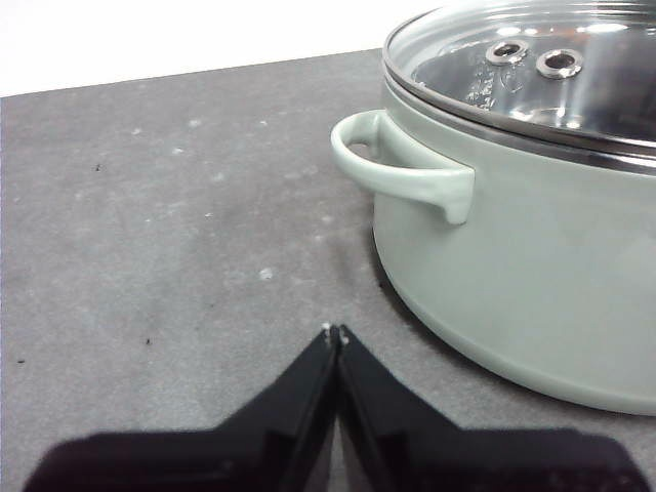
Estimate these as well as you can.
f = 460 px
The steamer at (533, 257) is at a depth of 18 cm.
Of the spot at pixel (72, 194) and the spot at pixel (317, 287), the lower depth value goes to the spot at pixel (317, 287).
The spot at pixel (431, 117) is at a depth of 19 cm.
Relative to the camera, the spot at pixel (45, 408) sits at a depth of 24 cm.
Measured point to point, the steamer at (533, 257) and the spot at pixel (300, 466) are 14 cm apart.
Judging by eye, the spot at pixel (284, 99) is 58 cm from the camera.
The spot at pixel (72, 194) and the spot at pixel (45, 408) are 24 cm apart.
The direct distance between the spot at pixel (584, 208) and the spot at pixel (284, 99) works out to 48 cm.
